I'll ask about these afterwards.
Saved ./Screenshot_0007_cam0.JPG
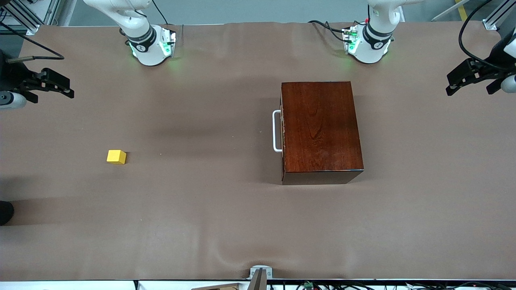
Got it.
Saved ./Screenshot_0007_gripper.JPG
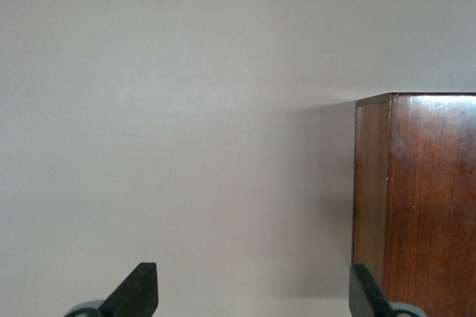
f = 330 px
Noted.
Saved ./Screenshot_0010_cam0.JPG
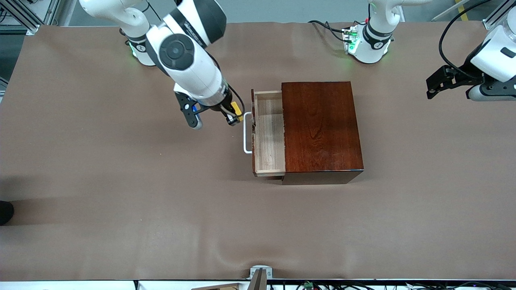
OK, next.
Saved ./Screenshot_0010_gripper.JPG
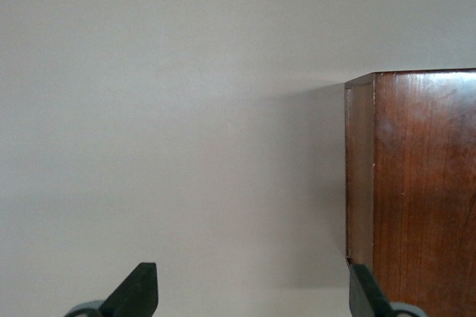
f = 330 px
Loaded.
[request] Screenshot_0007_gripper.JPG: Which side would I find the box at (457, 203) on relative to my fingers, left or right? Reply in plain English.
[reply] Right, that's it.
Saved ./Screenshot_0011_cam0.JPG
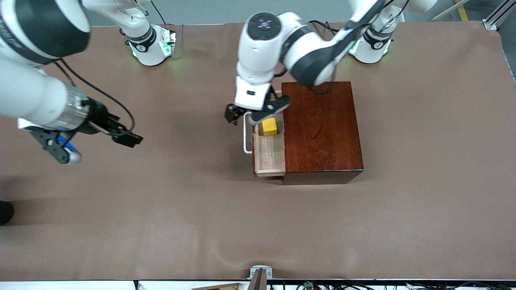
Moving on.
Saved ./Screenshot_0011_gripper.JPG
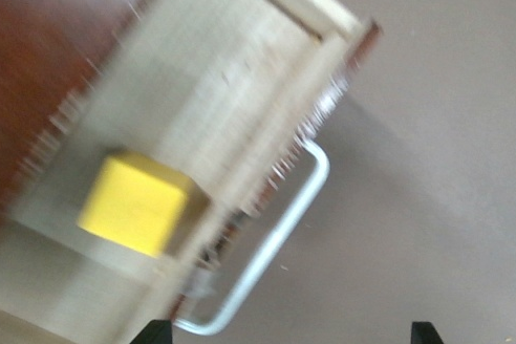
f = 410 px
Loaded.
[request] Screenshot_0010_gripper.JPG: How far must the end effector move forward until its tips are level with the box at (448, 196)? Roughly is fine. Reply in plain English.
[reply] 248 millimetres.
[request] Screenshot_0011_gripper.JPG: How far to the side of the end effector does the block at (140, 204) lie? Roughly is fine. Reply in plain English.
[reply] Best guess: 101 millimetres left.
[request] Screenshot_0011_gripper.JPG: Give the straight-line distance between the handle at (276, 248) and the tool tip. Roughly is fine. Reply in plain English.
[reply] Something like 288 millimetres.
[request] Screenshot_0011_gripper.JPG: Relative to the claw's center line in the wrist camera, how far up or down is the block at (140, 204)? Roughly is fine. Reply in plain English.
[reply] Around 44 millimetres up, I think.
